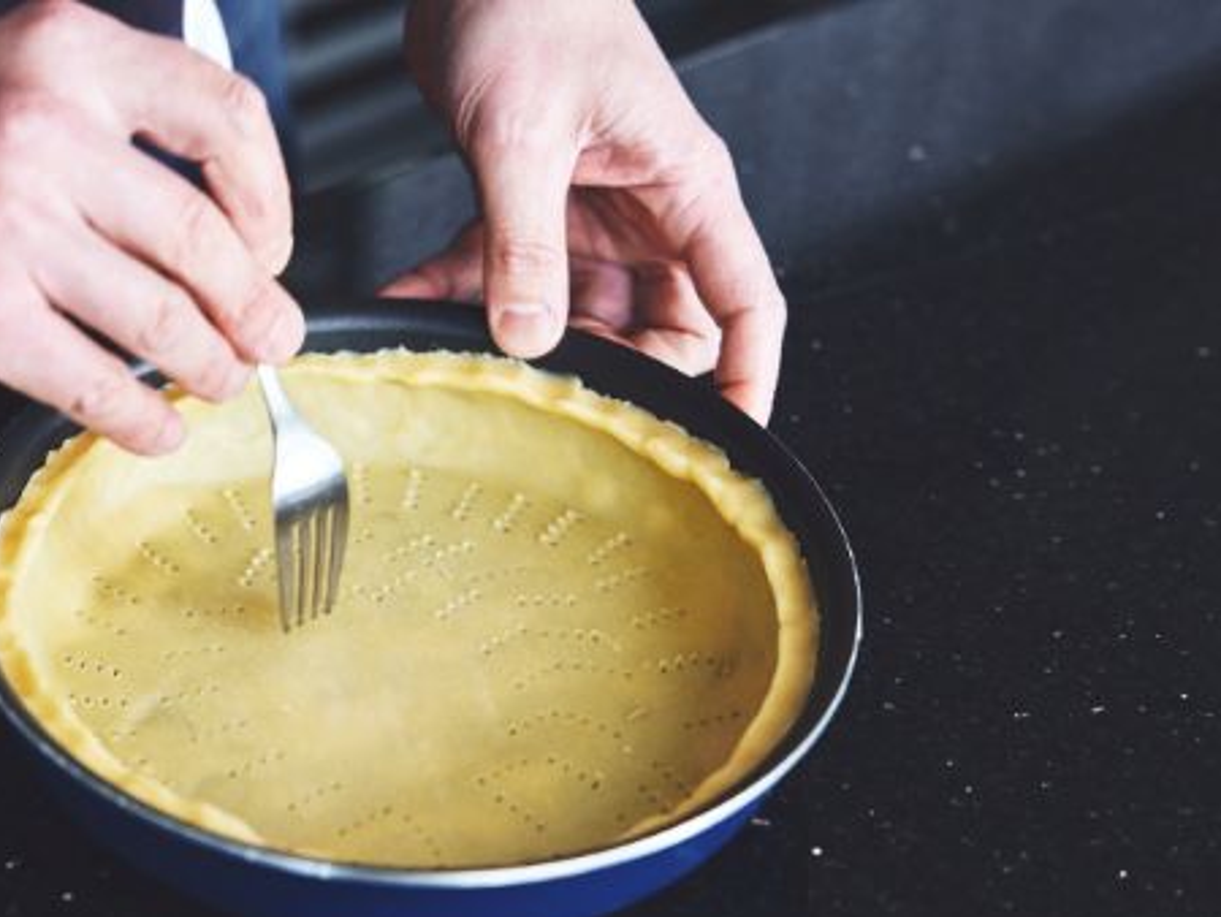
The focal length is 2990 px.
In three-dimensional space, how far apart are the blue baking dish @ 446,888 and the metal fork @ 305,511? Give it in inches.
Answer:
7.2
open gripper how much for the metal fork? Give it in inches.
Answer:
0.9
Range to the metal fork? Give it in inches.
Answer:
36.9
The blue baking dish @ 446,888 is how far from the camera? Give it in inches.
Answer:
31.2
